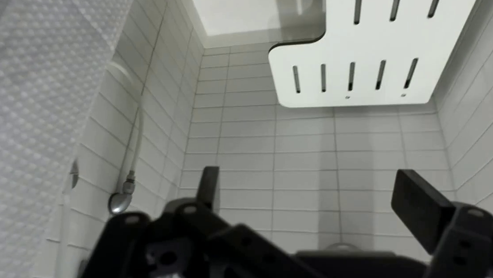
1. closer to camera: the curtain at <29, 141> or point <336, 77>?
curtain at <29, 141>
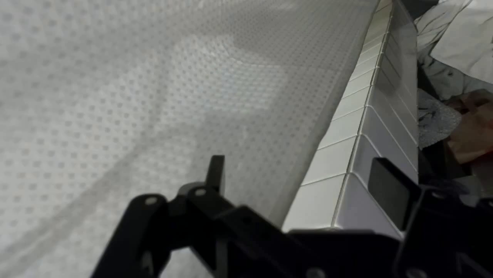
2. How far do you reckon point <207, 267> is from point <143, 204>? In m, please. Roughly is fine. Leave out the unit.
0.03
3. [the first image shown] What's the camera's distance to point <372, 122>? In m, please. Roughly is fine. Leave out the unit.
1.21
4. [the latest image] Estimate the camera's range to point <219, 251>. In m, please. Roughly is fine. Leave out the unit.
0.10
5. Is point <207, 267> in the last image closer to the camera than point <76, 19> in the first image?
Yes
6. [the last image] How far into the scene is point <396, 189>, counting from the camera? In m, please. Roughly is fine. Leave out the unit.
0.14
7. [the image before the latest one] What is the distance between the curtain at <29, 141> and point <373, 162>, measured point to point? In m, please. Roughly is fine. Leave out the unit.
1.06
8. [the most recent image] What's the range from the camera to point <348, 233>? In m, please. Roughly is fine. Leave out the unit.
0.10
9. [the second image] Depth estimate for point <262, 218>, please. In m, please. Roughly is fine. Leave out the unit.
0.09
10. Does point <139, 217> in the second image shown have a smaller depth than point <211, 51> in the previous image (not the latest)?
Yes
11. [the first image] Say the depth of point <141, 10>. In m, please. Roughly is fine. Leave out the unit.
1.06
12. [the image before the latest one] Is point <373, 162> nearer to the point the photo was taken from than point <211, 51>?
Yes
